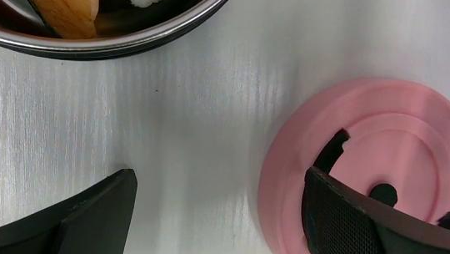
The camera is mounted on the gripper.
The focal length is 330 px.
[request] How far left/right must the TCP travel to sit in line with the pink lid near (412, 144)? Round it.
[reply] 10 cm to the right, roughly.
